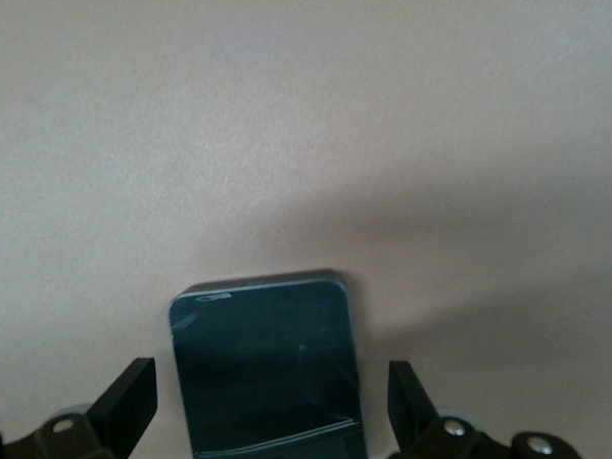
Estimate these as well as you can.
(1) Under 21 centimeters from the camera, the black phone at (270, 372)?
Solution: yes
(2) How far is point (517, 168) to the black phone at (270, 372)?
Solution: I get 12.9 centimeters.
(3) Work out how far point (517, 168) is from the camera's viewpoint.
Solution: I'd estimate 15.8 centimeters.
(4) Between point (238, 96) and point (482, 48), how far is it?
Solution: Just about 9.9 centimeters.
(5) Tell me the distance between the camera and point (399, 146).
Solution: Estimated at 16.1 centimeters.
(6) In three-dimensional space, how far apart are point (328, 35) and point (540, 87)?
Solution: roughly 8.7 centimeters
(7) What's the camera depth reading for point (482, 48)?
Solution: 15.5 centimeters from the camera.
(8) At what distance from the camera does point (540, 87) appear?
Solution: About 15.5 centimeters from the camera.
